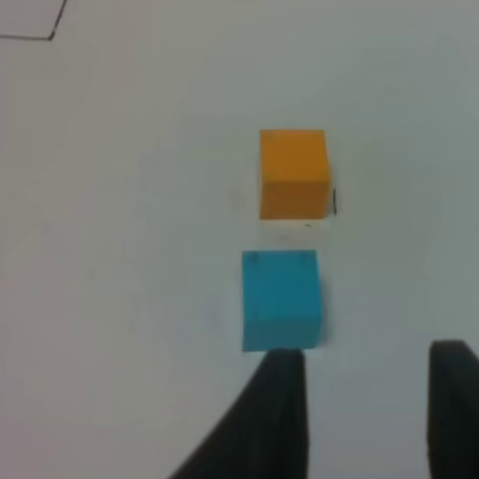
the light blue cube at pixel 282,298 horizontal side vs hand: Left
left or right the orange cube at pixel 292,171: Left
depth of the light blue cube at pixel 282,298: 36 centimeters
